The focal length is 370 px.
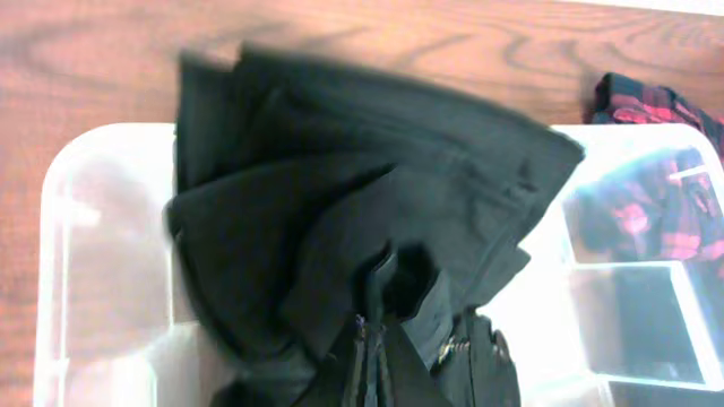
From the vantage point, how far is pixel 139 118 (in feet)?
0.931

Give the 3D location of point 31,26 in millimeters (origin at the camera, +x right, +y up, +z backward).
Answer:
(-255, 136, -279)

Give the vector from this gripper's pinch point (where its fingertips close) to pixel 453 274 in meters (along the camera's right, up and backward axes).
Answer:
(0.048, -0.003, -0.098)

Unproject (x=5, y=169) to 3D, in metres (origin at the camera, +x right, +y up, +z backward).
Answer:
(-0.247, 0.024, -0.250)

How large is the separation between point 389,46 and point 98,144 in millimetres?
295

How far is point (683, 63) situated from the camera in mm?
511

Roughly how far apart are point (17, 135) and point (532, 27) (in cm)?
51.2

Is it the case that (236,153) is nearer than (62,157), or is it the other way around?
(62,157)

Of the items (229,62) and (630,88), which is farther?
(630,88)

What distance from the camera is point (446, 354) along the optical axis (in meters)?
0.190

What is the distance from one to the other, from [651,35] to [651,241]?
1.161ft

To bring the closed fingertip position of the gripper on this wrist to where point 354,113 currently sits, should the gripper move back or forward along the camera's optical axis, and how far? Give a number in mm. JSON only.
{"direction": "forward", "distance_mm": 92}

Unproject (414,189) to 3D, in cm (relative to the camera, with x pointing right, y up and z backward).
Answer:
(2.6, 0.8, -19.0)

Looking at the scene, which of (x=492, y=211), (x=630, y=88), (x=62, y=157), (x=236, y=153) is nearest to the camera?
(x=62, y=157)

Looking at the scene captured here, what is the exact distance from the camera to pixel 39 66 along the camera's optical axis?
273 mm

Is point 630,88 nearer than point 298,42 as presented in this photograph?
No

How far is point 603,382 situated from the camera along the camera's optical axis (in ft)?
1.058

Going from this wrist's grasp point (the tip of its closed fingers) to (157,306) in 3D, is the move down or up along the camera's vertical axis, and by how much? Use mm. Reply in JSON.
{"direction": "down", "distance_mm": 34}

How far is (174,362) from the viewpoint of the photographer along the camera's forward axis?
237 mm

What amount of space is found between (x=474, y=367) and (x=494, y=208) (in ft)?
0.279

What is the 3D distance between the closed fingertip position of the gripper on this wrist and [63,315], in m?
0.112

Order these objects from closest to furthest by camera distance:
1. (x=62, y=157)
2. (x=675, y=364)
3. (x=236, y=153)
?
1. (x=62, y=157)
2. (x=236, y=153)
3. (x=675, y=364)

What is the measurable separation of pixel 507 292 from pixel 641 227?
5.51 inches

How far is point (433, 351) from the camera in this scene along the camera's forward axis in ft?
0.584

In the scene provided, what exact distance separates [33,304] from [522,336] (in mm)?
363

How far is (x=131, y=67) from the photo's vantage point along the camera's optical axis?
0.959ft

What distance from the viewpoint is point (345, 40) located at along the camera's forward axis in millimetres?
358
